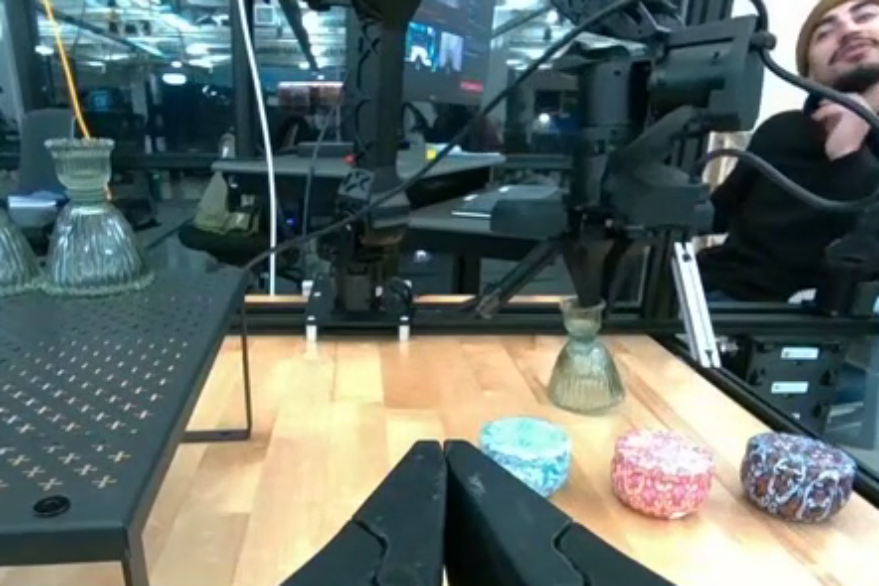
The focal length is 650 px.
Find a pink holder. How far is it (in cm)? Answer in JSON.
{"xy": [661, 465], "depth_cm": 41.3}
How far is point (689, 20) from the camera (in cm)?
66.1
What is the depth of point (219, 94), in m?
3.246
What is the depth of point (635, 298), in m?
0.779
